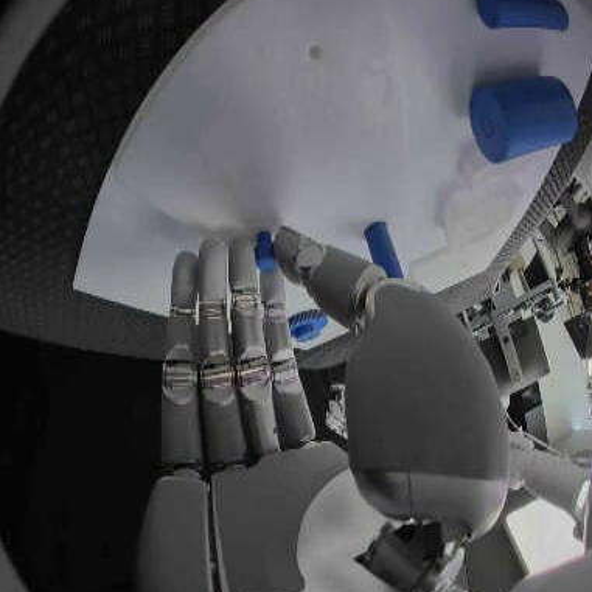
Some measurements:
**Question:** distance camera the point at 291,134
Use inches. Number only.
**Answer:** 3.2

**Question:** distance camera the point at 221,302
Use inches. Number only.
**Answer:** 3.8

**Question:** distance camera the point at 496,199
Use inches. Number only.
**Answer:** 5.1

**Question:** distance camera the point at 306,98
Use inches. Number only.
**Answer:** 2.8

